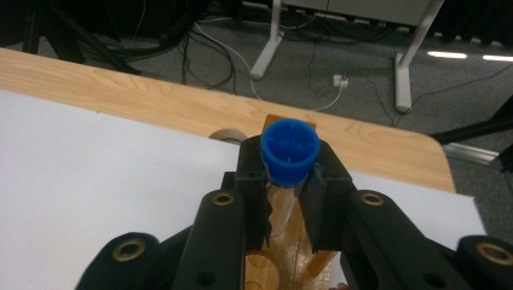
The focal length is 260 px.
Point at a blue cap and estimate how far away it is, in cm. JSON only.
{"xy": [290, 143], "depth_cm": 8.6}
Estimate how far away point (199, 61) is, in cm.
148.5
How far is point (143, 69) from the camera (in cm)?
142.0
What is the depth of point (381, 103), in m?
1.307
